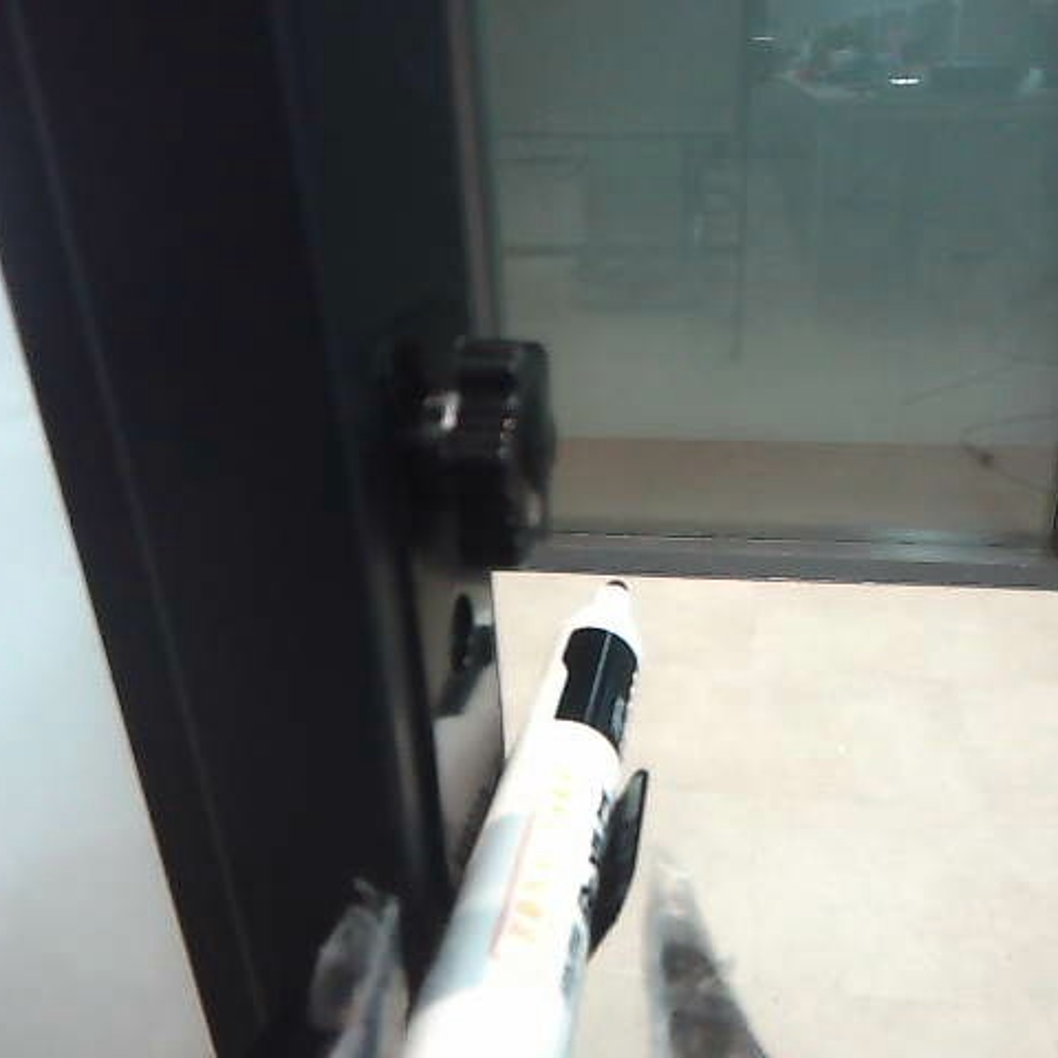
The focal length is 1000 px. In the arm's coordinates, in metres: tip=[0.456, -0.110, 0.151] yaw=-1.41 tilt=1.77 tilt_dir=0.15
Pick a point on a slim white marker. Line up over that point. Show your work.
Slim white marker: at (541, 862)
Where the gripper would land: (526, 948)
Gap right in the image ≈ 0.001 m
Gap up in the image ≈ 0.012 m
Image right, in the arm's axes = (cos(yaw), sin(yaw)) = (cos(-1.41), sin(-1.41)) = (0.160, -0.987)
Image up, in the arm's axes = (-sin(yaw), cos(yaw)) = (0.987, 0.160)
Move = gap right * image right + gap up * image up = 0.001 * (0.160, -0.987) + 0.012 * (0.987, 0.160) = (0.012, 0.001) m
New position = tip + move = (0.456, -0.110) + (0.012, 0.001) = (0.468, -0.109) m
Distance to move = sqrt(0.012^2 + 0.001^2) = 0.012 m
Lined up to begin with (within 0.02 m)? 0.012 < 0.02, so yes
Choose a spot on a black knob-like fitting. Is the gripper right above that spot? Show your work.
Black knob-like fitting: at (477, 430)
Where the gripper would land: (526, 948)
Gap right in the image ≈ -0.004 m
Gap up in the image ≈ 0.011 m
Image right, in the arm's axes = (cos(yaw), sin(yaw)) = (cos(-1.41), sin(-1.41)) = (0.160, -0.987)
Image up, in the arm's axes = (-sin(yaw), cos(yaw)) = (0.987, 0.160)
Move = gap right * image right + gap up * image up = -0.004 * (0.160, -0.987) + 0.011 * (0.987, 0.160) = (0.010, 0.006) m
New position = tip + move = (0.456, -0.110) + (0.010, 0.006) = (0.466, -0.104) m
Distance to move = sqrt(0.010^2 + 0.006^2) = 0.012 m
Lined up (within 0.02 m)? 0.012 < 0.02, so yes
